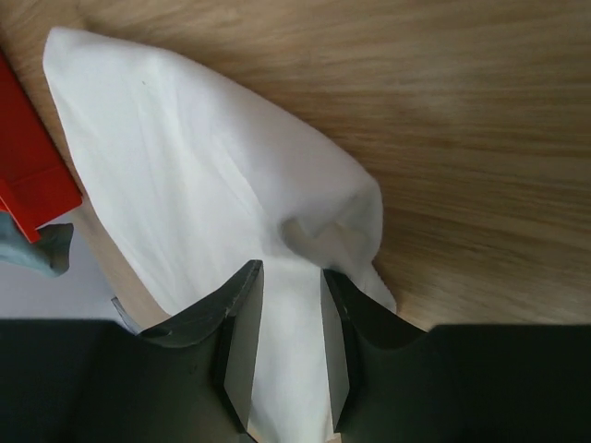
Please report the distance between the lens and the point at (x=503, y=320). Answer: 11.1 cm.
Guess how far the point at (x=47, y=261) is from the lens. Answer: 48.3 cm.
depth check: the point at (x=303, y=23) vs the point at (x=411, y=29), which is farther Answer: The point at (x=303, y=23).
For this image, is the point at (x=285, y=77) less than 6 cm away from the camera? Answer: No.
